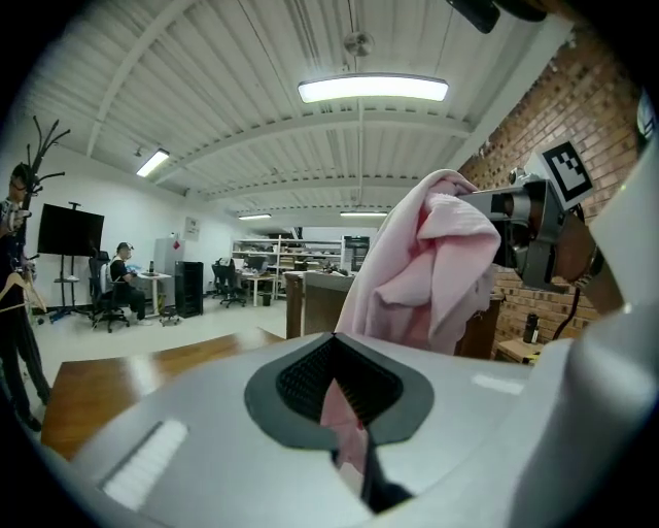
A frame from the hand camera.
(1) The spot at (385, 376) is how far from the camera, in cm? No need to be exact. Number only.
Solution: 6
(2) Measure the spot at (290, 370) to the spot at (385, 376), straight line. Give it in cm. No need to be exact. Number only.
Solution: 4
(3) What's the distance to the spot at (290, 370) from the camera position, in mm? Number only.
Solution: 62
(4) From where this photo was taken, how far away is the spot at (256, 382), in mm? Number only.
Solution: 48
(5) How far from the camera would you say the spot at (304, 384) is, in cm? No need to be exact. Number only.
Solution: 7
